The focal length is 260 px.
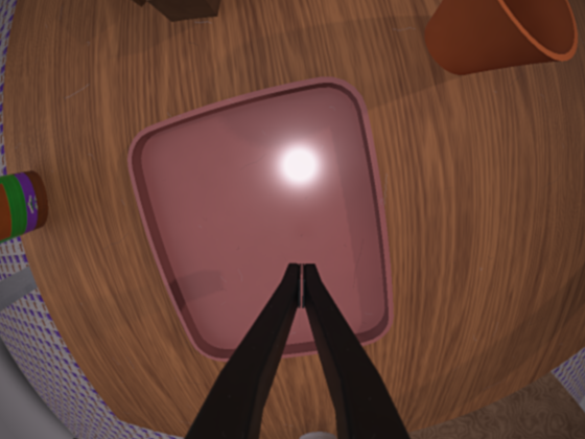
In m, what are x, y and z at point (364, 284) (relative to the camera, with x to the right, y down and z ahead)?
(0.049, 0.045, 0.171)

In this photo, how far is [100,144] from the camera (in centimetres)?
15.8

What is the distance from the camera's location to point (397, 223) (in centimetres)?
16.2

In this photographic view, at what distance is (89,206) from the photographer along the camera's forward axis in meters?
0.17

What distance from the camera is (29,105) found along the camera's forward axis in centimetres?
15.0

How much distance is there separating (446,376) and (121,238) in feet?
1.06

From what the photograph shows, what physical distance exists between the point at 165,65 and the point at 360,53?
129 millimetres

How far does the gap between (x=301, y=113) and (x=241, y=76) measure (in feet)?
0.15

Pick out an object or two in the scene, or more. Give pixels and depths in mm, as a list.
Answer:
- tray (265, 210): 161 mm
- cup (490, 27): 67 mm

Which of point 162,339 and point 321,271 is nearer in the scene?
point 321,271

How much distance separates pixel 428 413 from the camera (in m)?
0.22

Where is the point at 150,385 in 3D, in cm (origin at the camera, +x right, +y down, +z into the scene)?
(-15.7, 18.6, 22.3)

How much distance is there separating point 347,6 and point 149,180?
175 mm

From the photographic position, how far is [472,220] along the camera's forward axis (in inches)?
6.24

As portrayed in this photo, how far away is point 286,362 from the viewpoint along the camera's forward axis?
0.647ft

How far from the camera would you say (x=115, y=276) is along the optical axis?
18.7 cm

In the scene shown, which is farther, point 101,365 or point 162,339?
point 101,365

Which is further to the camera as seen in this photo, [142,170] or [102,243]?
[102,243]
